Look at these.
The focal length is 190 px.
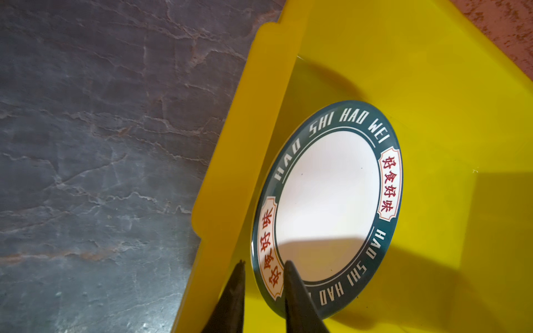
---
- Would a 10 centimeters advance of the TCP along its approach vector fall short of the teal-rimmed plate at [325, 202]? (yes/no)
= No.
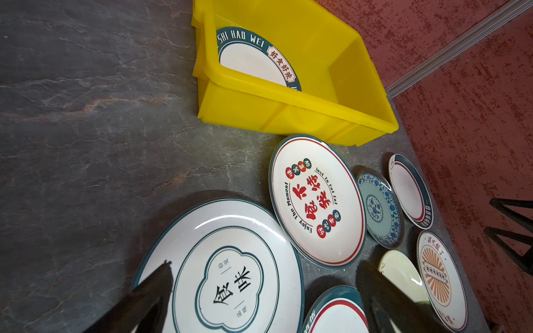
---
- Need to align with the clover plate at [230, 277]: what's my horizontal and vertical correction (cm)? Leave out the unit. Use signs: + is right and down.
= [-3.5, +10.6]
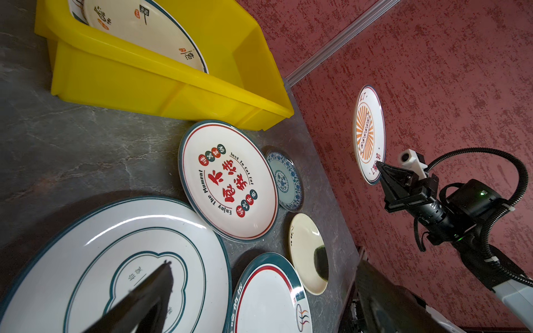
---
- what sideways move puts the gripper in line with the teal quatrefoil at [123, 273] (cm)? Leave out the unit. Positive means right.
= -12.8
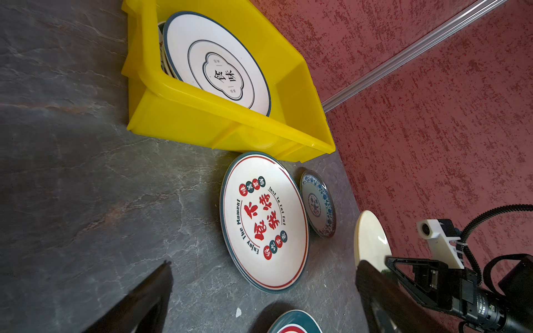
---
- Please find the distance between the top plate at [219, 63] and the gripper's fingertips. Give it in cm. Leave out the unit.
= 29.5
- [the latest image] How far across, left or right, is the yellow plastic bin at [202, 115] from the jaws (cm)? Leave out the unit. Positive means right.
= -6.1
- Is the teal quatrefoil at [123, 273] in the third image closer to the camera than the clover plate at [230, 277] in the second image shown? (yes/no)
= Yes.
